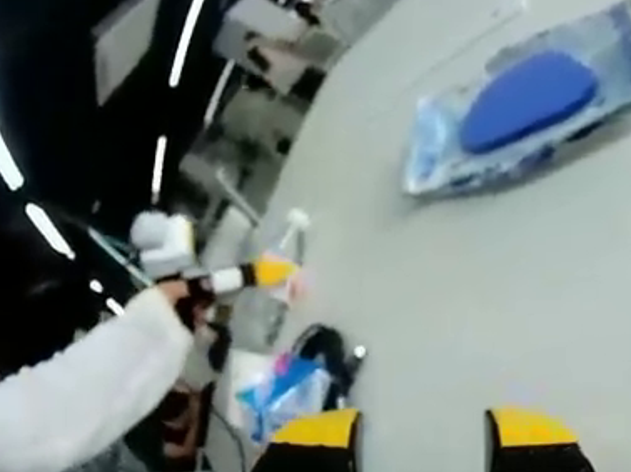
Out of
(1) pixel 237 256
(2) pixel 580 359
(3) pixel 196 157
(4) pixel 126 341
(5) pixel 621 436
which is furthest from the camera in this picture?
(3) pixel 196 157

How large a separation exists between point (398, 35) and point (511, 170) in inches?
21.86

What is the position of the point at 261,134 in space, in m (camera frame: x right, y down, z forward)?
(-0.755, -1.310, 4.481)

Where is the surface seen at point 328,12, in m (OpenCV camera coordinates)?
(-0.008, -0.759, 1.040)

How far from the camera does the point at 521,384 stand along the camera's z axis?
13.0cm

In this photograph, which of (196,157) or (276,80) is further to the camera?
(196,157)

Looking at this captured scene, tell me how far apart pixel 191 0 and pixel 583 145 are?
461.9 cm

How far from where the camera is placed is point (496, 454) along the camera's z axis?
69 millimetres

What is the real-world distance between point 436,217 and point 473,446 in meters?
0.16

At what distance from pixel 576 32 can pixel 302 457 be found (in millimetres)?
279

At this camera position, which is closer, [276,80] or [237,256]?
[237,256]

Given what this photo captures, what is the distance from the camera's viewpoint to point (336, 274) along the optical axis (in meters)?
0.36

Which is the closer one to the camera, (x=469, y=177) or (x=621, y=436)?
(x=621, y=436)

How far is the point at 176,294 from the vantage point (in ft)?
1.24

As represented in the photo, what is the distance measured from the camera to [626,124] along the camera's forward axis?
0.12 meters

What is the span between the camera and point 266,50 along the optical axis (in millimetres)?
3068

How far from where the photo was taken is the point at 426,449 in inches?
6.45

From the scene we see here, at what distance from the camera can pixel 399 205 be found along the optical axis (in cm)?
30.1

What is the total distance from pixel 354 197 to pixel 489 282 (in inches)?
9.64

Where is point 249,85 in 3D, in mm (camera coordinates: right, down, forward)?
(-908, -1831, 4087)

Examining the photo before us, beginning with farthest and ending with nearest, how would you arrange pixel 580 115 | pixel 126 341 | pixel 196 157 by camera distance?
pixel 196 157 → pixel 126 341 → pixel 580 115

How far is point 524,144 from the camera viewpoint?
0.18 meters

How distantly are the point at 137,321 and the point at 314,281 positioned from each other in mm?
211
